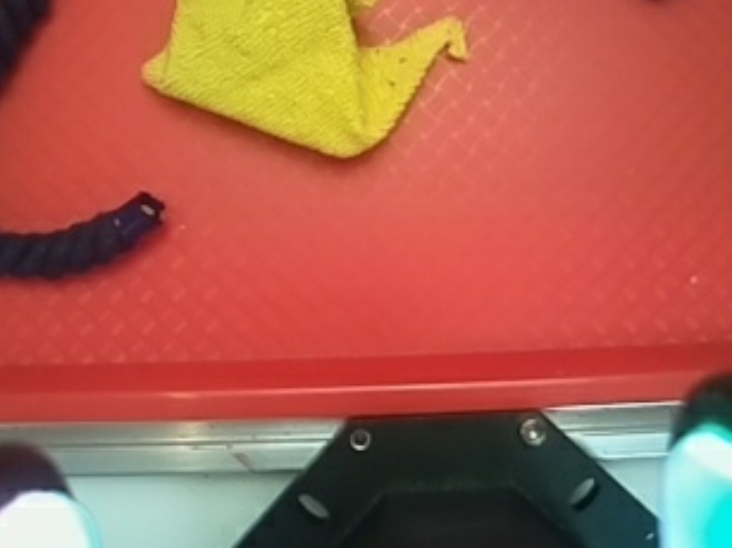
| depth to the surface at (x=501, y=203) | 28.1 centimeters. |
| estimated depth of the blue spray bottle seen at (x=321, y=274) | No blue spray bottle in this image. |
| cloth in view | YES. |
